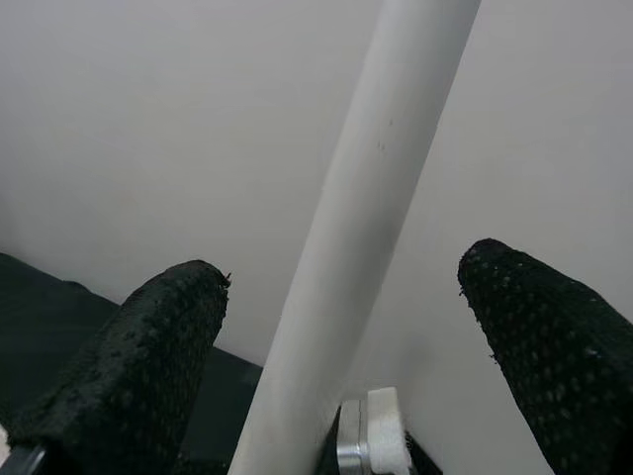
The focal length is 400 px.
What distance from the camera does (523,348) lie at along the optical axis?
7.5cm

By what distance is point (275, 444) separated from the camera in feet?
0.338

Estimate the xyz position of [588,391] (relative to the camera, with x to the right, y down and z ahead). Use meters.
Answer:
(0.041, 0.024, 0.061)

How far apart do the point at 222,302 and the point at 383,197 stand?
4.6 centimetres

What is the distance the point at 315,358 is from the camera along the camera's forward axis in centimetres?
10.4

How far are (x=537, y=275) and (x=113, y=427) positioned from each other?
77 mm

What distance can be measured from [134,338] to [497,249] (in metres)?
0.077

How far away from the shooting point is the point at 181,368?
71 millimetres

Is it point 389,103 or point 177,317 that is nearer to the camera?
point 177,317

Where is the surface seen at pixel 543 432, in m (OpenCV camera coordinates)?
(0.039, 0.035, 0.071)

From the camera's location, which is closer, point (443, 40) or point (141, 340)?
point (141, 340)

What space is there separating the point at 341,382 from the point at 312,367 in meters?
0.010

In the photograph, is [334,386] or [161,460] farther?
[334,386]

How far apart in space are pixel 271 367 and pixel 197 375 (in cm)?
3.3

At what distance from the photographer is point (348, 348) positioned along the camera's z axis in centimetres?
10.7

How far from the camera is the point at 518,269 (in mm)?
82

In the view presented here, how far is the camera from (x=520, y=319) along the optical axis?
7.7 centimetres

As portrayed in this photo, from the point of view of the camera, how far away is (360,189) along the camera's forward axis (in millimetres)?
96

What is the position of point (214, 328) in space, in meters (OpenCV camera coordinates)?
(-0.024, 0.021, 0.090)

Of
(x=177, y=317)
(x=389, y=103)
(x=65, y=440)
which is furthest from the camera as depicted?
(x=389, y=103)

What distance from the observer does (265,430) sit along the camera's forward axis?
10.5cm

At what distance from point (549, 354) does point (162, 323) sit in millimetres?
66

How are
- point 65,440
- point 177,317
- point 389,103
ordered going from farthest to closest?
point 389,103, point 177,317, point 65,440
